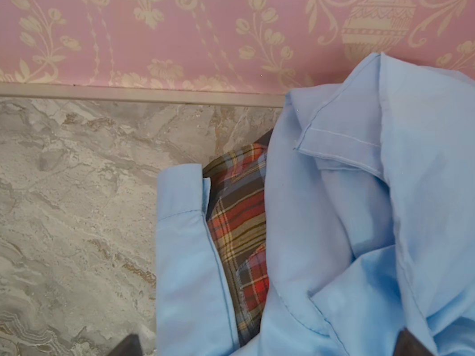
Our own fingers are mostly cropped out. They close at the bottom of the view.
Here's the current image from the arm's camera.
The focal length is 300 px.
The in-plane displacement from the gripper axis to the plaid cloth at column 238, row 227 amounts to 22 millimeters left and 73 millimeters down.
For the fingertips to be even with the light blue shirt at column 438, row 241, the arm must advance 78 millimeters.
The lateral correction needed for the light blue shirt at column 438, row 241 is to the right.
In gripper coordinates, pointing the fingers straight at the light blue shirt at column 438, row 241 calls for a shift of 102 millimeters right and 23 millimeters down.
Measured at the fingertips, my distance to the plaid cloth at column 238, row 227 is 179 millimeters.
